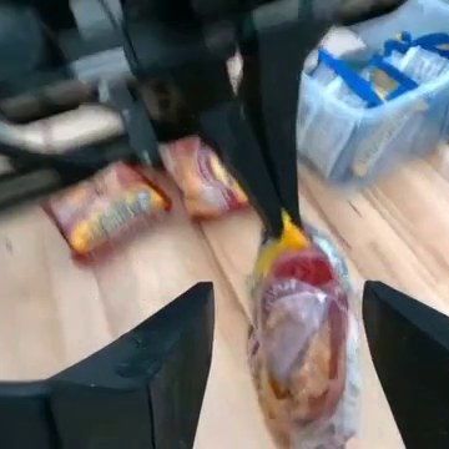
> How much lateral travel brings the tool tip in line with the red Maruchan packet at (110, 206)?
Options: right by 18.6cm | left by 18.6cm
left by 18.6cm
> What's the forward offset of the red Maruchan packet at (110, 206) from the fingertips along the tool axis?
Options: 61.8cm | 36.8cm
36.8cm
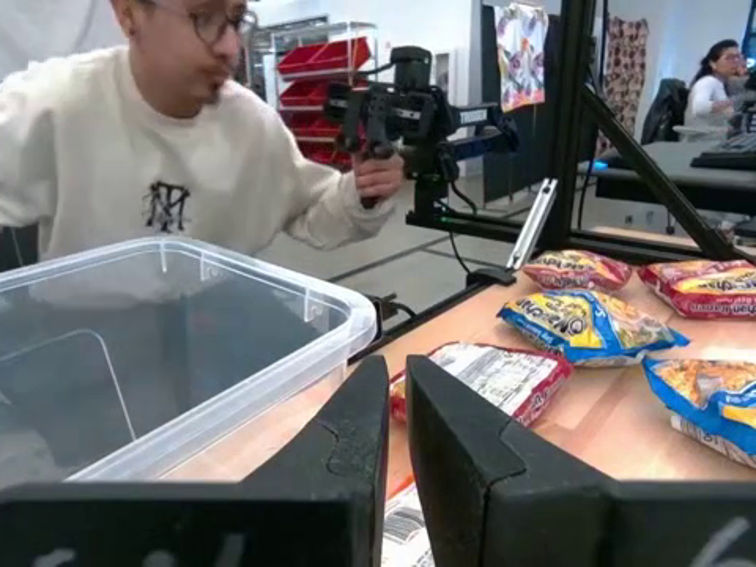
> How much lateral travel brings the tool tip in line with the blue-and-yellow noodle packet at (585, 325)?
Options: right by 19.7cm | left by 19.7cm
right by 19.7cm
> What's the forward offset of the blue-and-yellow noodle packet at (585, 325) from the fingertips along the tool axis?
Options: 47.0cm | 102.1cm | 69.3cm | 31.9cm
31.9cm
